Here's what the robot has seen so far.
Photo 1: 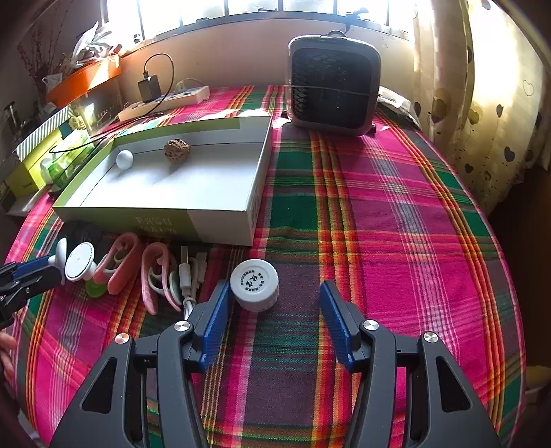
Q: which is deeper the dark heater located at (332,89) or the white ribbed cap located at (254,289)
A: the dark heater
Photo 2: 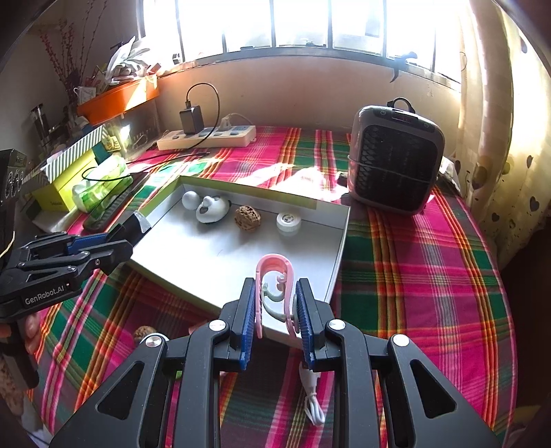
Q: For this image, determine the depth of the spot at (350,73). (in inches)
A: 15.1 inches
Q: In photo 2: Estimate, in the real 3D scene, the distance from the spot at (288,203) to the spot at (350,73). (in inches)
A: 16.2 inches
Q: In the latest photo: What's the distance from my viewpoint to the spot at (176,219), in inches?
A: 10.5 inches
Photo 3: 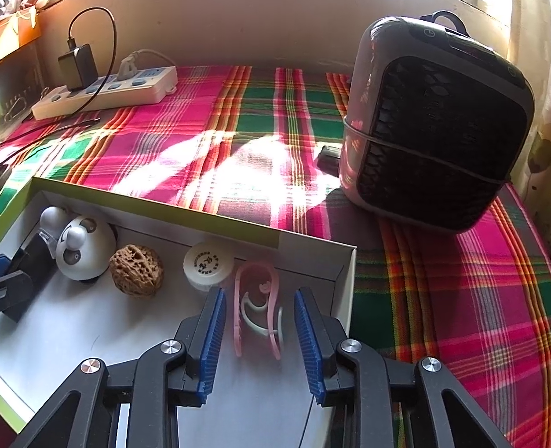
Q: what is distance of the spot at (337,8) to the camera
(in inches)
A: 12.2 inches
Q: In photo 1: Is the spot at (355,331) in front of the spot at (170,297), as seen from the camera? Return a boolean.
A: true
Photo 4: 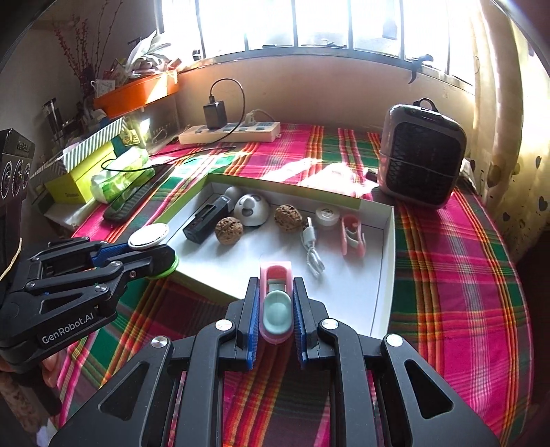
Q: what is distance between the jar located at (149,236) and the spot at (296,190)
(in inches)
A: 6.5 inches
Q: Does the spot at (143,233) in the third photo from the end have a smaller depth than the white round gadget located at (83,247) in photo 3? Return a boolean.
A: false
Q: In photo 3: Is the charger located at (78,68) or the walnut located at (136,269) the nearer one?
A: the walnut
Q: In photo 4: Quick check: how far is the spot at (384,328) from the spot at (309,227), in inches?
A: 4.8 inches
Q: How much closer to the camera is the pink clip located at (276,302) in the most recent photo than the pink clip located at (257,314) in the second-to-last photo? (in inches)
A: 1.2 inches
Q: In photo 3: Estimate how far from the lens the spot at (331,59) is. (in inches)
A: 14.9 inches
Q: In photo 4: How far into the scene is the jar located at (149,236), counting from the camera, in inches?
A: 5.2 inches
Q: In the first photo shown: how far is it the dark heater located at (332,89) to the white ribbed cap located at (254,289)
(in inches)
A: 9.0 inches
